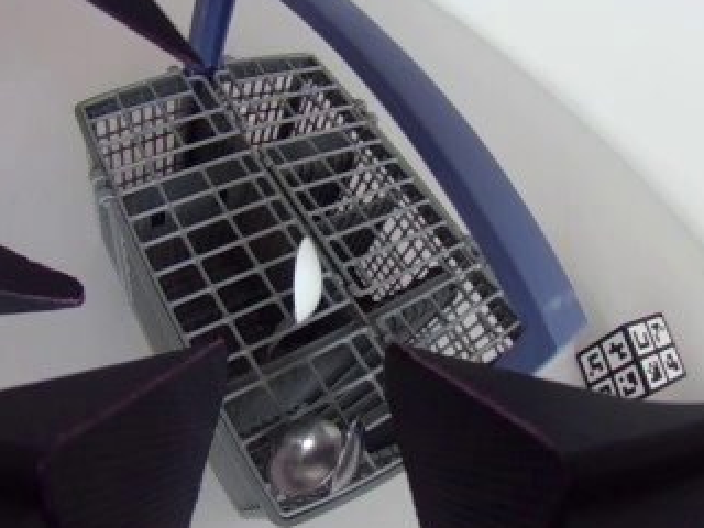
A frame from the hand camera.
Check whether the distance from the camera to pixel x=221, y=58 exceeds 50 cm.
No.

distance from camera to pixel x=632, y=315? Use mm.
Approximately 439 mm.

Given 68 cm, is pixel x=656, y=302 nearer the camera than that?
Yes.

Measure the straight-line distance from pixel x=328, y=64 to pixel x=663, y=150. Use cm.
44.2 cm

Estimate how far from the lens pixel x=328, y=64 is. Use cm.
I'd say 48.1 cm.

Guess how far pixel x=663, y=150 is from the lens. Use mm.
It's 551 mm away.

